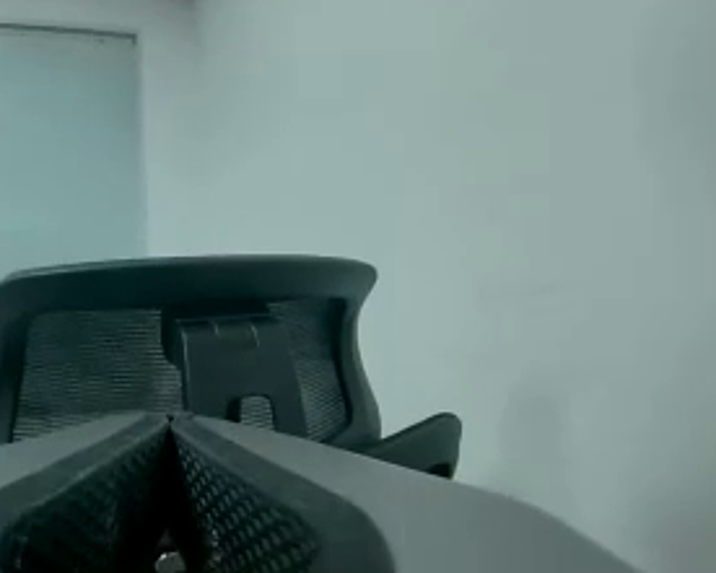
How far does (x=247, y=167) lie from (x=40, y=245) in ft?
2.634

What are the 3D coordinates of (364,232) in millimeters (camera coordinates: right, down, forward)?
(15, -107, 810)

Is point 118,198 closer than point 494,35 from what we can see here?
No

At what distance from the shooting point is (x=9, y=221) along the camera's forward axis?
968 mm

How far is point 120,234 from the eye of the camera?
1.248m

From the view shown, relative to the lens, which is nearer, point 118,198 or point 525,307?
point 525,307

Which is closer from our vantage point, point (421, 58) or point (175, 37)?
point (421, 58)

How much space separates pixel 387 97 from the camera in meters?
0.719

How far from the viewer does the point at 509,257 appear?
59.1cm

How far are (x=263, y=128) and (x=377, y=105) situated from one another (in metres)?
0.468

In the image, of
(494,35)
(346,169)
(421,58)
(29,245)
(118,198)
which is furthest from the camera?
(118,198)

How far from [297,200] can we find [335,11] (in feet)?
1.518

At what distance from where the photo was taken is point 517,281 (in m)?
0.585

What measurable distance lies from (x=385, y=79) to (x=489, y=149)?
0.263 m

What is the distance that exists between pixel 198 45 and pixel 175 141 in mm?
510

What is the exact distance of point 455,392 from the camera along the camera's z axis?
670 mm

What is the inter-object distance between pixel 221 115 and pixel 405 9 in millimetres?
883

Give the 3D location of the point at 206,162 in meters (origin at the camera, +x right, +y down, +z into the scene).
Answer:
(-0.576, -0.493, 1.424)

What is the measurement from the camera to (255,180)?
112.6 centimetres

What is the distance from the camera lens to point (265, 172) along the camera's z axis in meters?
1.082

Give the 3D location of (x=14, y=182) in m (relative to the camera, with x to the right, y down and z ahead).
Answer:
(-1.184, -0.343, 0.979)

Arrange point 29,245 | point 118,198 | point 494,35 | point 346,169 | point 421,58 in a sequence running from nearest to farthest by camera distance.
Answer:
1. point 494,35
2. point 421,58
3. point 346,169
4. point 29,245
5. point 118,198

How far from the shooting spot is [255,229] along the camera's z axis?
1.140 m
